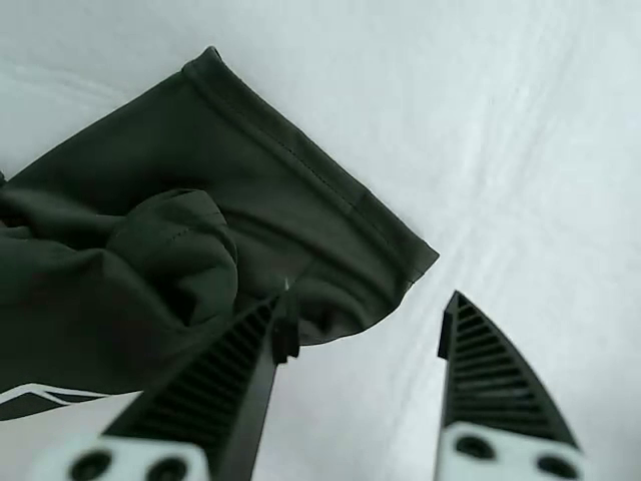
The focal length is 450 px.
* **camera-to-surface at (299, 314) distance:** 227 millimeters
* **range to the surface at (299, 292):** 223 millimeters
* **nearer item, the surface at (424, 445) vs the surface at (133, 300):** the surface at (133, 300)
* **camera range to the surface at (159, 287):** 204 millimeters
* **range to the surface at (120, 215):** 214 millimeters
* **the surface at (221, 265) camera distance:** 201 millimeters
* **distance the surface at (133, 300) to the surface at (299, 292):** 76 millimeters
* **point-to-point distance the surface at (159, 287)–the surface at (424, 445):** 165 millimeters
